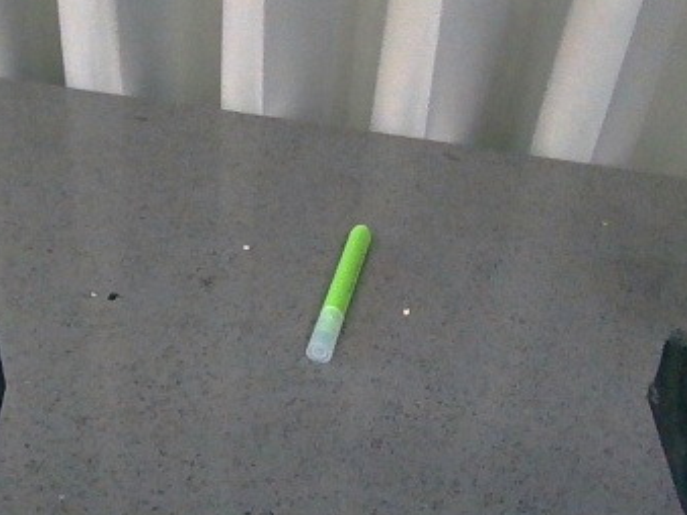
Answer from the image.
Input: Give me the range from the camera to the point at (373,209). In inches, please.
Output: 24.8
Input: Give the depth of the point at (416,67) relative to the camera. In inches, please.
Output: 27.1
Input: How far away from the viewer does the point at (582,59) sit in inches?
Output: 26.6
Input: Check whether the distance from the camera to the point at (384,100) exceeds 40 inches.
Output: no
